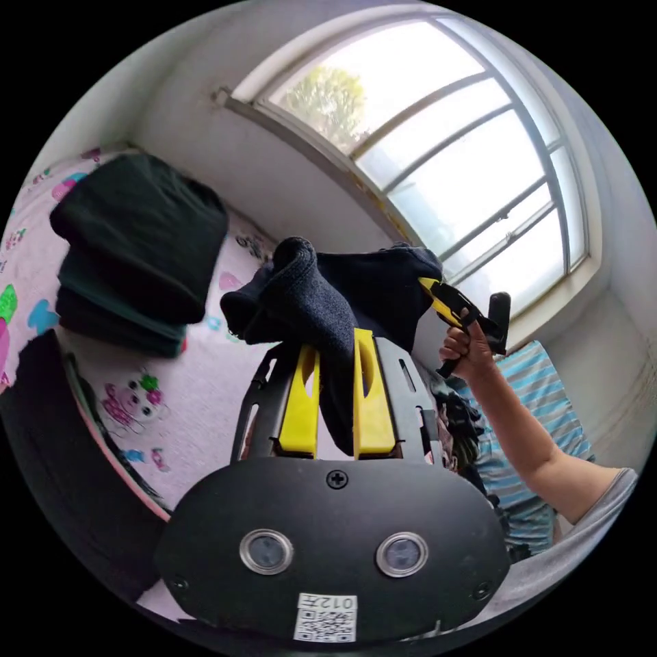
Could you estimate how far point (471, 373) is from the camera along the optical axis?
26.7cm

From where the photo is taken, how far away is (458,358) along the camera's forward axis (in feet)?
0.91
